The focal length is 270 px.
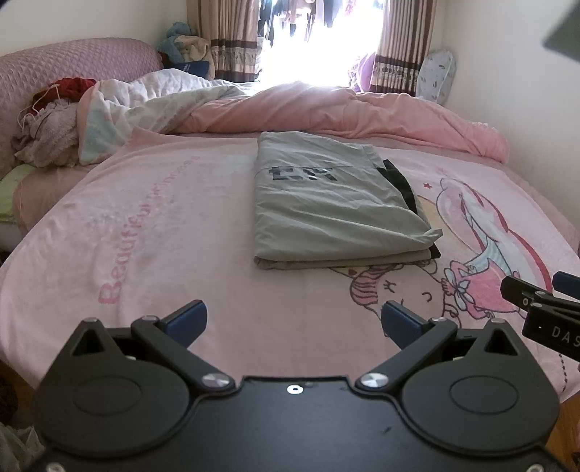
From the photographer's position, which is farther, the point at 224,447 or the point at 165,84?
the point at 165,84

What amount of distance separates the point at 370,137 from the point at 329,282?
0.741 meters

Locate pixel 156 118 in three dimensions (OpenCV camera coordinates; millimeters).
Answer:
(-468, -383, 744)

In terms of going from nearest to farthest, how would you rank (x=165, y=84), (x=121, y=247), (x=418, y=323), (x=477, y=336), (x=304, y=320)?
(x=477, y=336)
(x=418, y=323)
(x=304, y=320)
(x=121, y=247)
(x=165, y=84)

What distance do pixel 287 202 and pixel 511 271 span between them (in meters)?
0.427

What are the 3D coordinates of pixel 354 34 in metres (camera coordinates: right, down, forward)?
(0.663, -2.290, 2.418)

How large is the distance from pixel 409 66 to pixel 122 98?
2.502 metres

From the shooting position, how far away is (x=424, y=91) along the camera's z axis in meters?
2.148

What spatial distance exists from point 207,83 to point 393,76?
1740mm

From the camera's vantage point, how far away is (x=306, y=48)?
2772mm

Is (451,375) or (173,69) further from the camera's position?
(173,69)

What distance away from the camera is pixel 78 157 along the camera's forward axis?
2.021 feet

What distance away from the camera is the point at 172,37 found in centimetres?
178.0

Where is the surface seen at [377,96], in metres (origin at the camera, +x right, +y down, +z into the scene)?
(0.347, -0.591, 1.015)

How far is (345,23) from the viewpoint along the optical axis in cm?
239.2

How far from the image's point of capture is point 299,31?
2.671m

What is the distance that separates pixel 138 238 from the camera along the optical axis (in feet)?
1.216

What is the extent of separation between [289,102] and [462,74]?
2.060m

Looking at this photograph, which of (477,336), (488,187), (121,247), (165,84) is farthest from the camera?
(165,84)

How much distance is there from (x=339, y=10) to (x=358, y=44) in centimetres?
51.2

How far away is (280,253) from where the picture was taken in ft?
1.126

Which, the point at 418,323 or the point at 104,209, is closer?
the point at 418,323

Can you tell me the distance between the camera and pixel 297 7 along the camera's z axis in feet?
7.308
